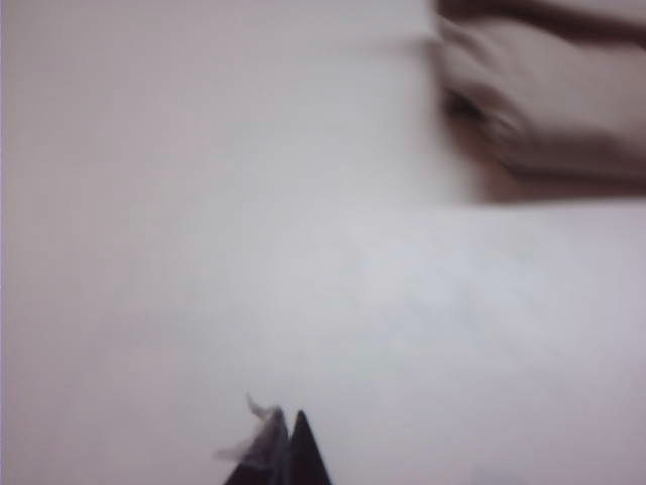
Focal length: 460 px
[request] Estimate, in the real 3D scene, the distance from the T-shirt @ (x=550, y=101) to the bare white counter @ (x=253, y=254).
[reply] about 22 centimeters
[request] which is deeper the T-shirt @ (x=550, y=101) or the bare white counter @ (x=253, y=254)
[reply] the T-shirt
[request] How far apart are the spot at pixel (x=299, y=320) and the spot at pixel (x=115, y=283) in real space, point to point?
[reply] about 10 centimeters
